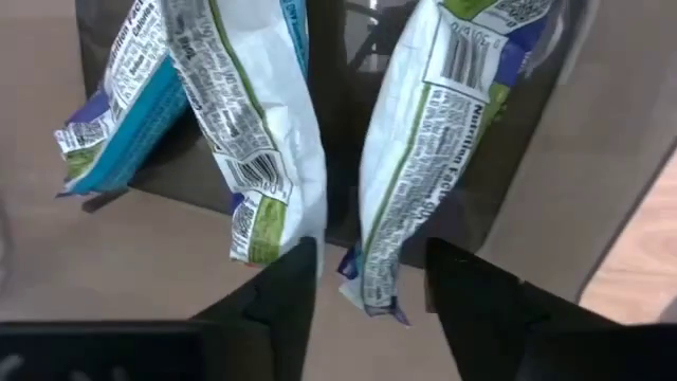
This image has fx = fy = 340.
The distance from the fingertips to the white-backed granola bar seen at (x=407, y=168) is 29mm.
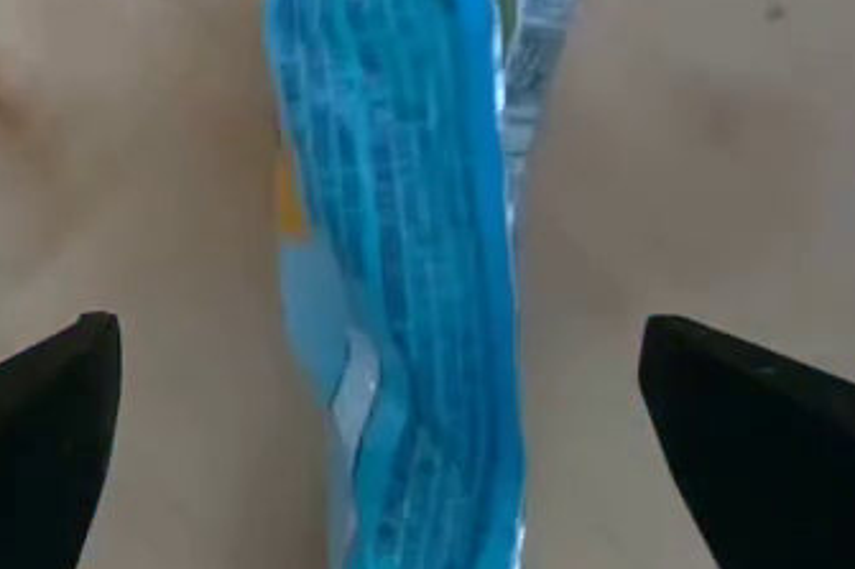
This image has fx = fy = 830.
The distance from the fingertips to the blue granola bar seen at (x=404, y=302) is 14mm.
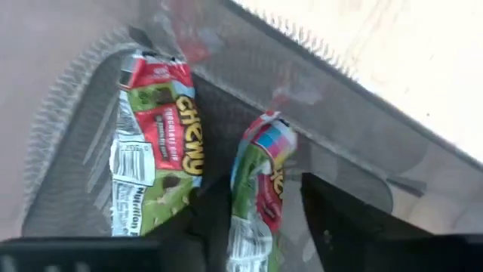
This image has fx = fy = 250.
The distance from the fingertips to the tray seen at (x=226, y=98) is 43mm.
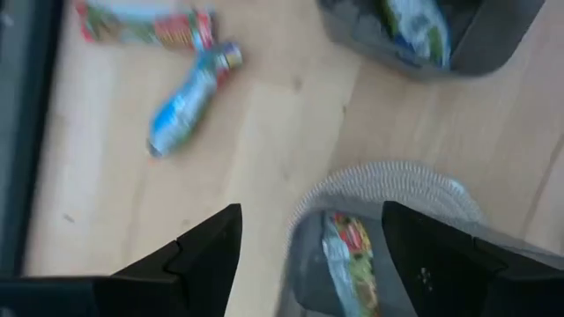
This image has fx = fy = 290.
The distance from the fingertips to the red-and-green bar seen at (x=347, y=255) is 170mm.
